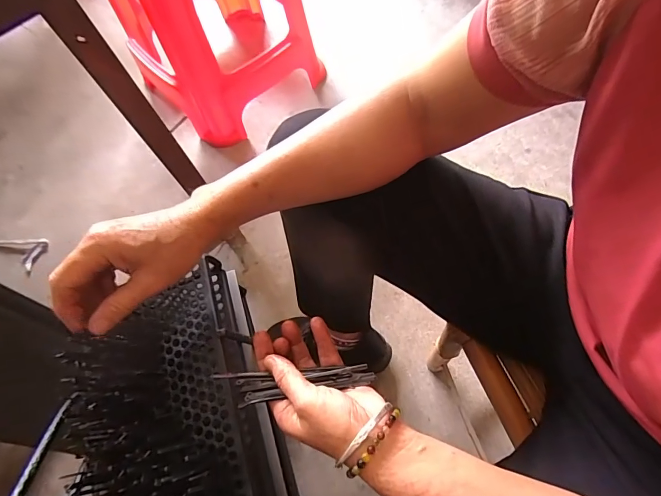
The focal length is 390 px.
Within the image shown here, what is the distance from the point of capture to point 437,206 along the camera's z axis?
44.2cm

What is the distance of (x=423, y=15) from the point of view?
1.26m

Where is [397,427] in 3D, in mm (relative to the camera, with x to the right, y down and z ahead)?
(52, 140, 289)

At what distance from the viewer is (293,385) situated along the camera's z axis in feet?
0.99

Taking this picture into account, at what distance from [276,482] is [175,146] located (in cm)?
50.7

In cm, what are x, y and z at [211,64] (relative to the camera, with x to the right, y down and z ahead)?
(-26.0, -40.8, 94.6)

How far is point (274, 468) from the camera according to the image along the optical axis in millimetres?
397

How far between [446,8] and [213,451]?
54.12 inches

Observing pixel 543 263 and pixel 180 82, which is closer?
pixel 543 263

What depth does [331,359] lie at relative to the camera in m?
0.34

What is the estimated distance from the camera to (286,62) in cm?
101.8

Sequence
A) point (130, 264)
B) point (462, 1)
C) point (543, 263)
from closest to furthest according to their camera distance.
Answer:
point (130, 264)
point (543, 263)
point (462, 1)

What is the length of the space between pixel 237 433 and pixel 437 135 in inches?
12.33

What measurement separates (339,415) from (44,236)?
1.01 metres

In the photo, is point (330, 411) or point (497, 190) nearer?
point (330, 411)

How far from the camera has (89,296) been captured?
0.36 metres

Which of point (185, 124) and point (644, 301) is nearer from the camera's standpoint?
point (644, 301)

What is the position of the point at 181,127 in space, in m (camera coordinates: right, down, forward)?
(-0.397, -0.322, 1.141)

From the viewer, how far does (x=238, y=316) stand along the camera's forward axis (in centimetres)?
46.5

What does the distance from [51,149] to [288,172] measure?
1.11 meters

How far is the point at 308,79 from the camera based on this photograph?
1.11 metres

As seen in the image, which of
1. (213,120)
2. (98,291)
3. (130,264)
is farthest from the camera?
(213,120)

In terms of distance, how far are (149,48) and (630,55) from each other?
124.2cm
